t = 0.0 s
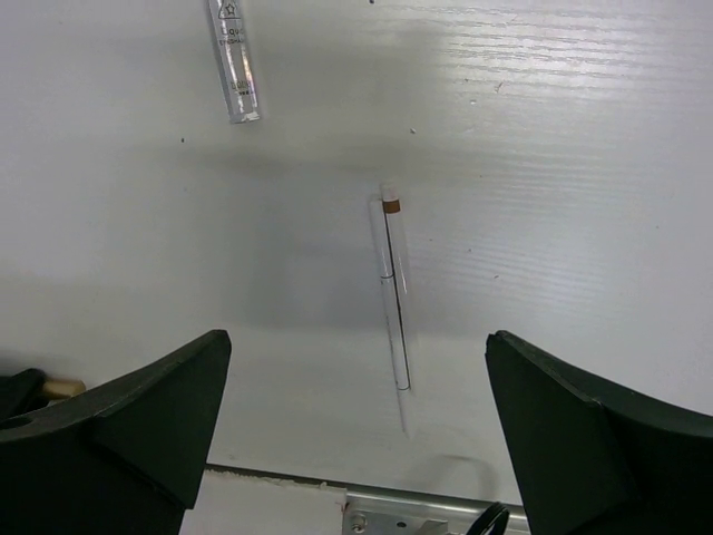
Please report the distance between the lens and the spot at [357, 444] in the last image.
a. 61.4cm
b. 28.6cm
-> b
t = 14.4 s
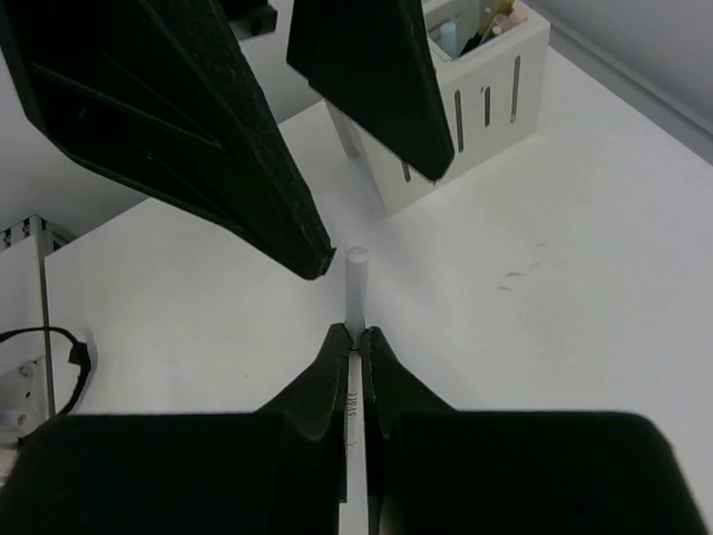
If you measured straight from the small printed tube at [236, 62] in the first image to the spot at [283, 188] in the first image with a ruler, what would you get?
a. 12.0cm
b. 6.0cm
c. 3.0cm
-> b
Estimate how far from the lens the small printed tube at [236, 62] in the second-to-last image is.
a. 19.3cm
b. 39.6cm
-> a
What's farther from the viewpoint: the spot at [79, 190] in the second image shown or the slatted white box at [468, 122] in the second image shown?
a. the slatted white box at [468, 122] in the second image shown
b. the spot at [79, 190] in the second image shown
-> b
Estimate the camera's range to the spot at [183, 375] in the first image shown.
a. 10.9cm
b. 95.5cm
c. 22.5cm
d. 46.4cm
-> a
